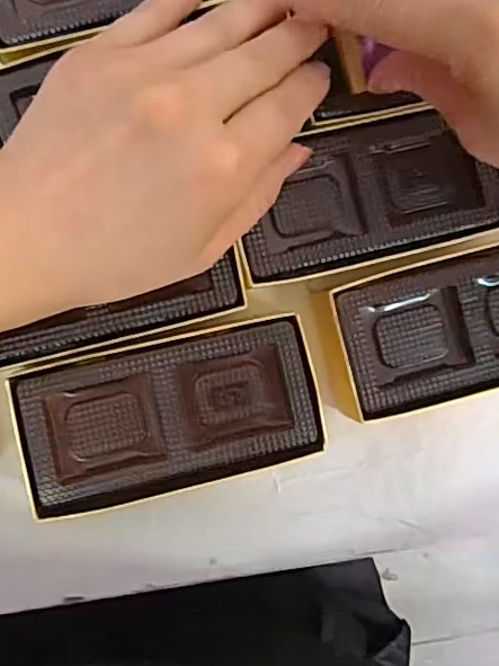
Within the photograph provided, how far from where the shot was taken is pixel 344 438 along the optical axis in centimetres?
29.2

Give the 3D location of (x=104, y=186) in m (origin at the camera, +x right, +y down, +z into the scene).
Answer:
(-0.044, -0.045, 0.189)

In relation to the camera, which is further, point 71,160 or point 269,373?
point 269,373

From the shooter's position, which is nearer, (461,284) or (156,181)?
(156,181)

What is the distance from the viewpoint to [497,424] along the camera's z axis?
29.9 centimetres

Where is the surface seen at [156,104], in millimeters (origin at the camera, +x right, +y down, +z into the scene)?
(-28, -67, 181)

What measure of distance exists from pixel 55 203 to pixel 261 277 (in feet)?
0.299

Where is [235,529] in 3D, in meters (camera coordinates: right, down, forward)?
(-0.006, 0.084, 0.284)

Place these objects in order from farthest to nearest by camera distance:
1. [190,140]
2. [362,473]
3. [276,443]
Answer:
1. [362,473]
2. [276,443]
3. [190,140]

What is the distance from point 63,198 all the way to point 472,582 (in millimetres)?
998

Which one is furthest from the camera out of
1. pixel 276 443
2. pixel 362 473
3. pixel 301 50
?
pixel 362 473

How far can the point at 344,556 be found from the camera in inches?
11.54

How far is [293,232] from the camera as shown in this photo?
0.851 feet

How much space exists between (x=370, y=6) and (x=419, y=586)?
97.7 centimetres

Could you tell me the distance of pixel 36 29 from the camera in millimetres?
236

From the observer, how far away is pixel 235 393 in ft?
0.843

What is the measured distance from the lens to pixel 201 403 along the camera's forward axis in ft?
0.836

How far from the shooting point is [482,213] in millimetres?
263

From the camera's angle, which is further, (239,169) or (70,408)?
(70,408)

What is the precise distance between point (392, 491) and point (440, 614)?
82.0 centimetres

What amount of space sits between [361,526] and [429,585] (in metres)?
0.811

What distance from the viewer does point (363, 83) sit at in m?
0.247

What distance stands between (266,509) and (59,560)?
0.295 feet
